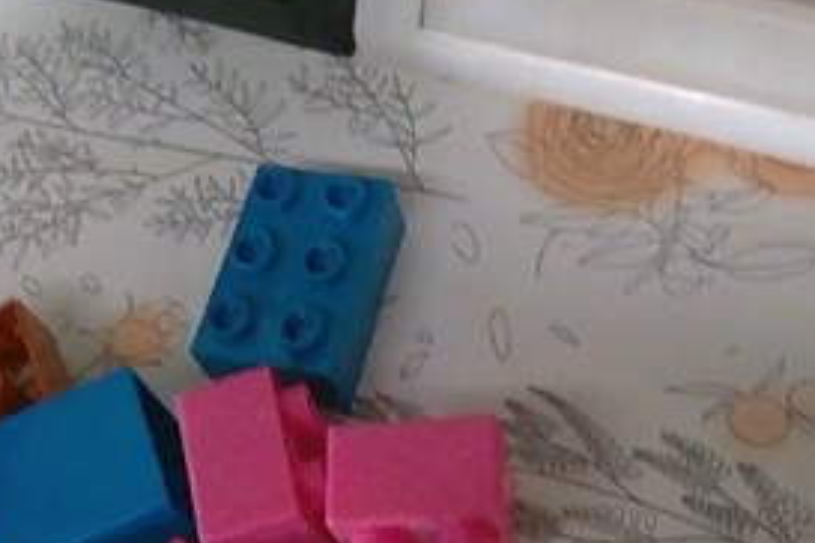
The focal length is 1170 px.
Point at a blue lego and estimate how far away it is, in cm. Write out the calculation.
Location: (303, 281)
Edges: (224, 257), (379, 303)
Apparent size = sqrt((379 - 224)^2 + (303 - 257)^2) = 162 px
Physical size: about 3.4 cm
Distance from the camera = focal length * physical size / apparent size = 1170 * 3.4 / 162 = 24.6 cm
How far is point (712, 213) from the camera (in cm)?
25.4
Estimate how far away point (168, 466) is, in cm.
22.2
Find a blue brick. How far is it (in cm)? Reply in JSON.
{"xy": [70, 490], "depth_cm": 22.1}
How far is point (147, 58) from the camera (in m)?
0.310
